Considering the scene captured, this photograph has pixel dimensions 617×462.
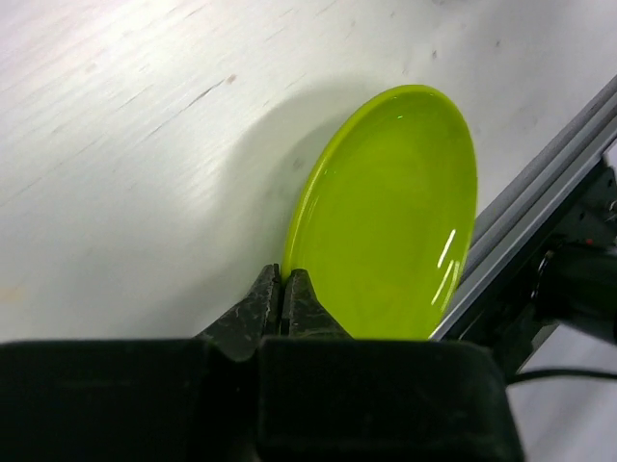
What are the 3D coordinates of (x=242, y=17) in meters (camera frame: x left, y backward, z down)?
(0.024, -0.151, -0.087)

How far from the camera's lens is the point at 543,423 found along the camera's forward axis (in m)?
0.349

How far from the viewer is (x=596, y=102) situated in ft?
0.921

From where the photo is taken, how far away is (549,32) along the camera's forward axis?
0.783ft

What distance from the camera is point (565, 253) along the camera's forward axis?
27.2 centimetres

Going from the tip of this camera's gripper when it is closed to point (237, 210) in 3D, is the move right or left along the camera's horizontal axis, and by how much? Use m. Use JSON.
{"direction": "left", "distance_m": 0.023}

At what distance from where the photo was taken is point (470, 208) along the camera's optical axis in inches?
8.62

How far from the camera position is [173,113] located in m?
0.147

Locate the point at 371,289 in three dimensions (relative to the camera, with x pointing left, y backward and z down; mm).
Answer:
(-39, -207, 30)

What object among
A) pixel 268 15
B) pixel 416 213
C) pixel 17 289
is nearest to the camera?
pixel 17 289

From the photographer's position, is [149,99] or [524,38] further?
[524,38]

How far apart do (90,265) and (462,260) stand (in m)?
0.196

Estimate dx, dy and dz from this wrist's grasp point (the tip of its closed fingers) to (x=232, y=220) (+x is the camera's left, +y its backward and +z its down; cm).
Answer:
(2.5, -1.9, -2.3)

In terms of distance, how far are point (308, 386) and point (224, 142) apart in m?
0.141

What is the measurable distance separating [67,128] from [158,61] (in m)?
0.041

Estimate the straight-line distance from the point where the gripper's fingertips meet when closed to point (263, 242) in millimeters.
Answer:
33

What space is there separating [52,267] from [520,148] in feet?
0.890

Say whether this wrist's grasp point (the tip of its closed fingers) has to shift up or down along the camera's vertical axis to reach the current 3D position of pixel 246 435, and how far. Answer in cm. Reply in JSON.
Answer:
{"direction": "down", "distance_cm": 1.8}

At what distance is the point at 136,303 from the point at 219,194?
57mm

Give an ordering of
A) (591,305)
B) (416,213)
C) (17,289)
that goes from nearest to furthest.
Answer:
(17,289)
(416,213)
(591,305)

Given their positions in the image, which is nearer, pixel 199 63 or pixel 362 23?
pixel 199 63

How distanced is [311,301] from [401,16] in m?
0.156

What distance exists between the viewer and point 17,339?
139 mm

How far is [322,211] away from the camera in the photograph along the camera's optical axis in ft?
0.565

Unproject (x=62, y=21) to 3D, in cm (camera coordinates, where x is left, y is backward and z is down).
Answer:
(8.0, -12.5, -7.1)

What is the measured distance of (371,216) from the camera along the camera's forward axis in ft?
0.634

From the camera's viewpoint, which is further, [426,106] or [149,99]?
[426,106]
